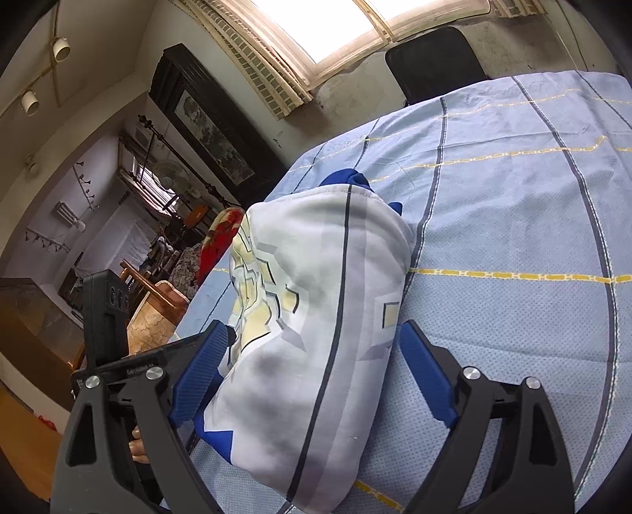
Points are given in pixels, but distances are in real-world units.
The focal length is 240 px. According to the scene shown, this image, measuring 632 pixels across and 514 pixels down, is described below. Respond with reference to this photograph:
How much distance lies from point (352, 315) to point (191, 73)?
1871 millimetres

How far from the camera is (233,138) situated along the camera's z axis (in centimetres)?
150.8

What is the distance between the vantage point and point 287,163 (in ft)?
5.64

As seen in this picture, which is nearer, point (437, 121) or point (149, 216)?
point (437, 121)

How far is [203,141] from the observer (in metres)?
1.65

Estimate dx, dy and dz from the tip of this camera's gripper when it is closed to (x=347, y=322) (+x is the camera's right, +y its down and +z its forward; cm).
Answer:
(1.8, -0.2, 0.4)

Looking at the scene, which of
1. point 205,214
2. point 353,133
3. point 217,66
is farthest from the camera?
point 205,214

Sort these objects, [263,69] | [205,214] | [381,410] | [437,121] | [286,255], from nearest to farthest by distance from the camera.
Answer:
1. [381,410]
2. [286,255]
3. [437,121]
4. [263,69]
5. [205,214]

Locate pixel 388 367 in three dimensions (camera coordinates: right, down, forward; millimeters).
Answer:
(50, 71, 144)

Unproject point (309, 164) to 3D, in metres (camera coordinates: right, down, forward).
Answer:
(-0.008, -0.196, 0.476)

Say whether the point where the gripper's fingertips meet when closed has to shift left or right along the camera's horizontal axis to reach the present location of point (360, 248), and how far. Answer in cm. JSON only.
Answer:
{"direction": "right", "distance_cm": 3.0}

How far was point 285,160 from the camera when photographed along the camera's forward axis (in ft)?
5.57

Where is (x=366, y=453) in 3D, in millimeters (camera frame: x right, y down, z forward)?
(33, 119, 113)

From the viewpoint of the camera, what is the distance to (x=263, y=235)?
18.6 cm

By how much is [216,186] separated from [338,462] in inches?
91.93

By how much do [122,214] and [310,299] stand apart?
494.2cm

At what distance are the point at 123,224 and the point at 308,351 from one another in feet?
16.18

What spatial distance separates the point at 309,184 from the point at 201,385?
34.8 centimetres

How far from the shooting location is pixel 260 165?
64.49 inches

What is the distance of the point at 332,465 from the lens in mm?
91

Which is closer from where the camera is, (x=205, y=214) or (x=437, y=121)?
(x=437, y=121)

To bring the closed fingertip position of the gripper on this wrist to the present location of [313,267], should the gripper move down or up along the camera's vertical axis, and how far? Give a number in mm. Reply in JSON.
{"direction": "up", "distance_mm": 32}

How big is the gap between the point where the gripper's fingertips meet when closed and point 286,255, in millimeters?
58

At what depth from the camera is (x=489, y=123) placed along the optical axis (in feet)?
0.76

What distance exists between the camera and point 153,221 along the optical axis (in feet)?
12.84

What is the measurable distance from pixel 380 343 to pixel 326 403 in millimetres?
46

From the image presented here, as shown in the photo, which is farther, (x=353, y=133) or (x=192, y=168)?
(x=192, y=168)
